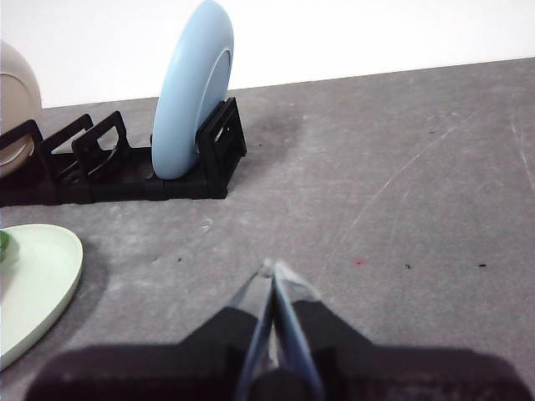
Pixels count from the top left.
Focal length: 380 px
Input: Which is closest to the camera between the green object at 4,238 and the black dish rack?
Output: the green object
